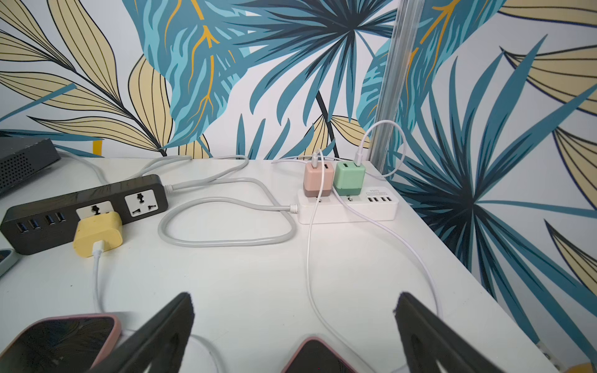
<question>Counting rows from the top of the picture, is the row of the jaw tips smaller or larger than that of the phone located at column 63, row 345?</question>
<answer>The row number is smaller for the jaw tips.</answer>
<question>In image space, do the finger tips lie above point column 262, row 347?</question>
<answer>Yes.</answer>
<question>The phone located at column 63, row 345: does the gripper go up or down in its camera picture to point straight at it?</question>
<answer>The answer is down.</answer>
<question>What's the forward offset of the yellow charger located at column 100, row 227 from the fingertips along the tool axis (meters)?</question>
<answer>0.142 m ahead.</answer>
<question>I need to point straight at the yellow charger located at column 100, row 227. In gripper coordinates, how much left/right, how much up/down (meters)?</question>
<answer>It's 0.239 m left and 0.071 m down.</answer>
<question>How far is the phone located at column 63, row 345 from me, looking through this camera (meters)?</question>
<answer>0.165 m from the camera.</answer>
